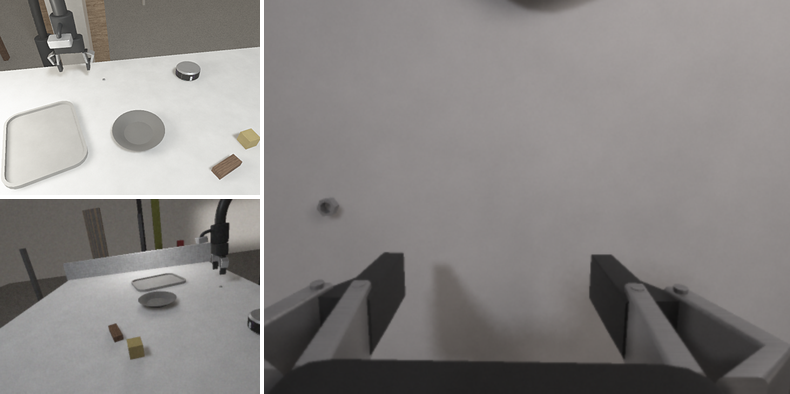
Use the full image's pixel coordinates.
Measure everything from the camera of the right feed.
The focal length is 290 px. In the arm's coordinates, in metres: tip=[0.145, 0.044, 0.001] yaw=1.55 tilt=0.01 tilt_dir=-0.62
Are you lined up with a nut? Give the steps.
Nut: pixel (324, 209)
Where the gripper would land: (497, 244)
Gap right in the image ≈ -0.102 m
Gap up in the image ≈ 0.022 m
Image right, in the arm's axes = (cos(yaw), sin(yaw)) = (cos(1.55), sin(1.55)) = (0.021, 1.000)
Image up, in the arm's axes = (-sin(yaw), cos(yaw)) = (-1.000, 0.021)
Move = gap right × image right + gap up × image up = -0.102 × (0.021, 1.000) + 0.022 × (-1.000, 0.021) = (-0.024, -0.102) m
Target = tip + move = (0.145, 0.044) + (-0.024, -0.102) = (0.121, -0.058) m
Length of the move = √((-0.024)² + (-0.102)²) = 0.105 m
Lined up (within 0.02 m)? 0.105 ≥ 0.02, so no
